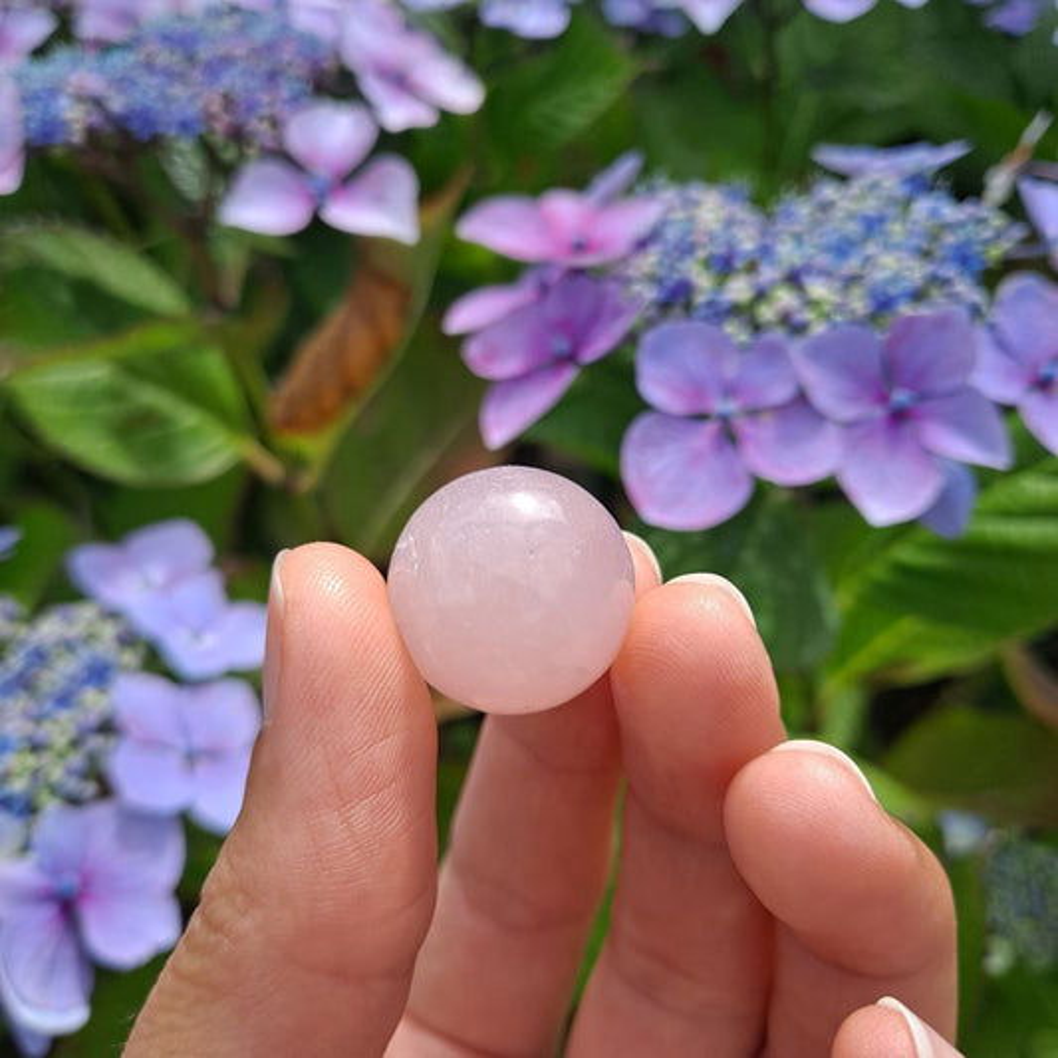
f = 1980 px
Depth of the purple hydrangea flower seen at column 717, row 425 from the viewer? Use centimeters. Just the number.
26.1
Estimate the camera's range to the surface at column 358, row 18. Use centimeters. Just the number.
31.4
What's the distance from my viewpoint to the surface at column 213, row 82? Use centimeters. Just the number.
29.8
